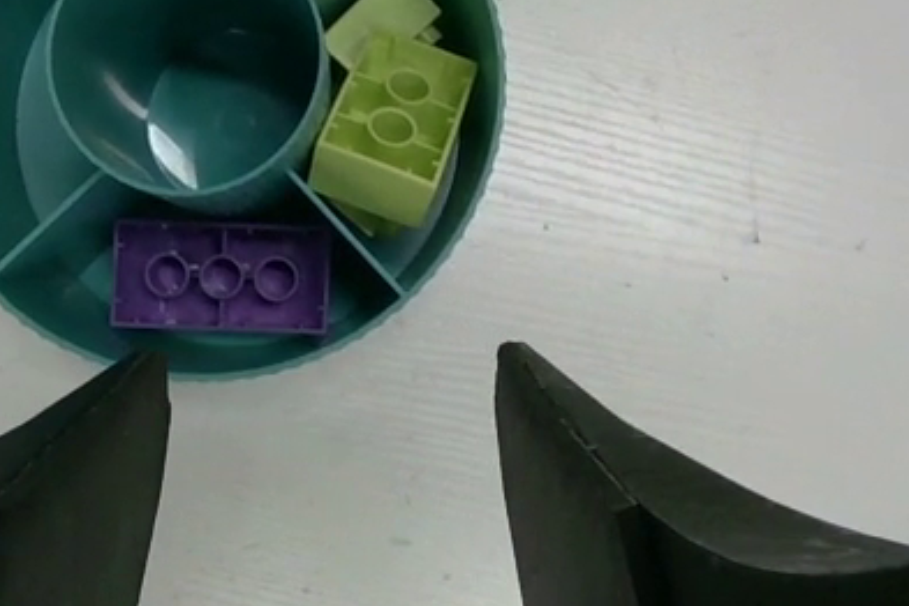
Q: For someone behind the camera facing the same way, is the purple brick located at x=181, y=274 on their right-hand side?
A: no
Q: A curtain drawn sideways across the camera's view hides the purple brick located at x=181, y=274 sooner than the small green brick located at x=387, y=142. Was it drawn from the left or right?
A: left
